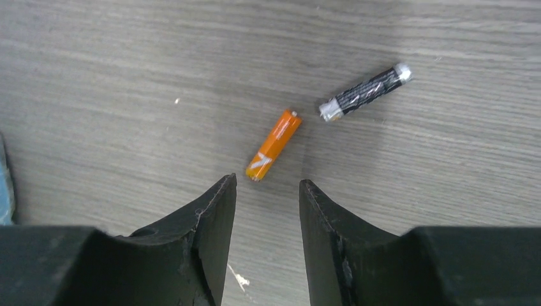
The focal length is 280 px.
[request] Robot, how far are your fingertips from the orange battery @ 288,123 (m)? Answer in JSON.
[reply] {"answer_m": 0.036}
